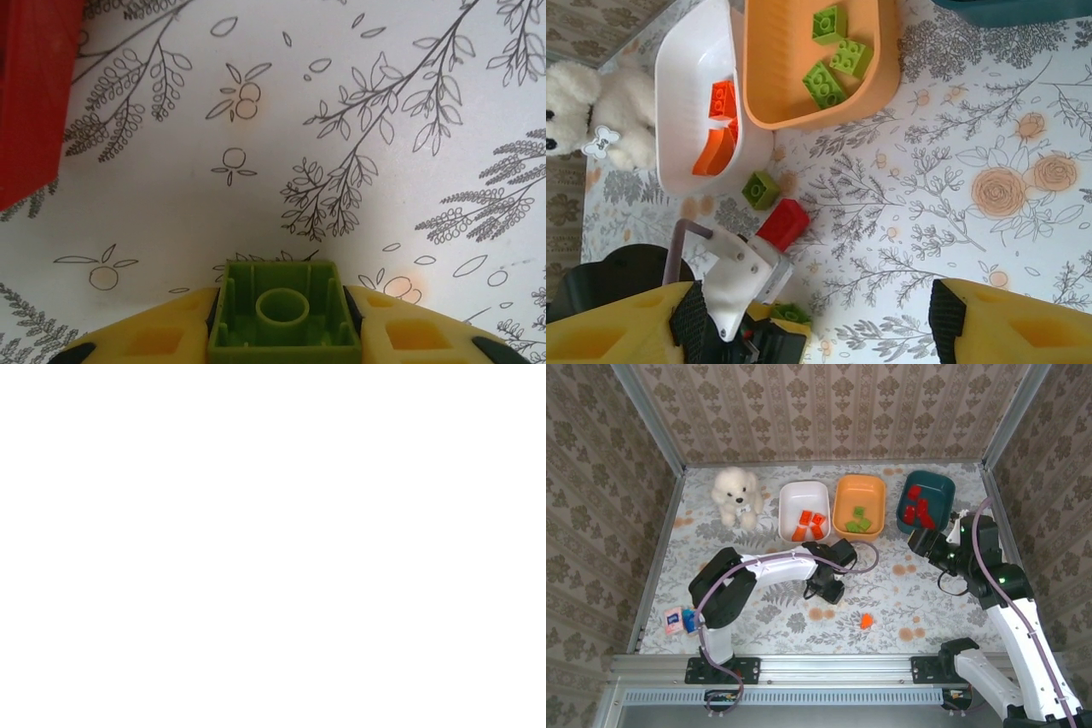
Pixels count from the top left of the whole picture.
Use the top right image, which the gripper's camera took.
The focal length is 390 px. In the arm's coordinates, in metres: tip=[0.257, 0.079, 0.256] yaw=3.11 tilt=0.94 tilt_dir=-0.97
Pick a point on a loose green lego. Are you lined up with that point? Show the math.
Loose green lego: pixel (759, 189)
Spot straight below the gripper: (1027, 266)
Error right in the picture ≈ -0.254 m
Error up in the picture ≈ 0.085 m
Picture right, in the arm's axes = (cos(yaw), sin(yaw)) = (cos(3.11), sin(3.11)) = (-1.000, 0.032)
Picture up, in the arm's axes = (-sin(yaw), cos(yaw)) = (-0.032, -1.000)
Move = error right × picture right + error up × picture up = -0.254 × (-1.000, 0.032) + 0.085 × (-0.032, -1.000) = (0.251, -0.093) m
Goal = tip + move = (0.257, 0.079) + (0.251, -0.093) = (0.508, -0.014) m
Distance to move = √(0.251² + (-0.093)²) = 0.268 m
Lined up (within 0.02 m)? 0.268 ≥ 0.02, so no
